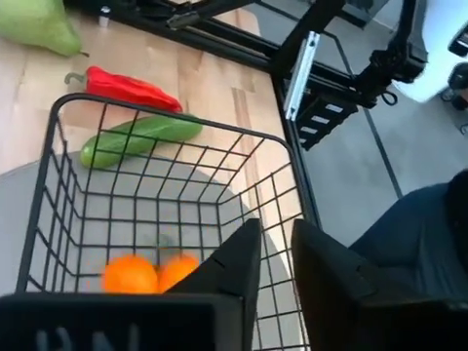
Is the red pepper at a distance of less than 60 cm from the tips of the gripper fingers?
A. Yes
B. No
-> A
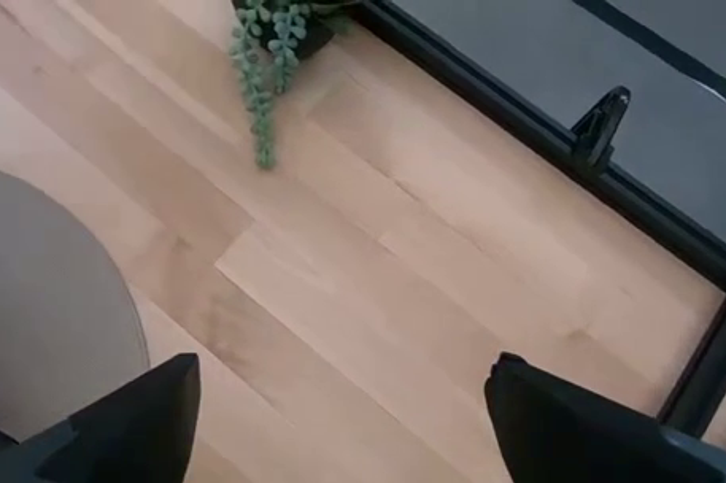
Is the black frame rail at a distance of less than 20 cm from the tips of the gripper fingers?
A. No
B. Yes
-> A
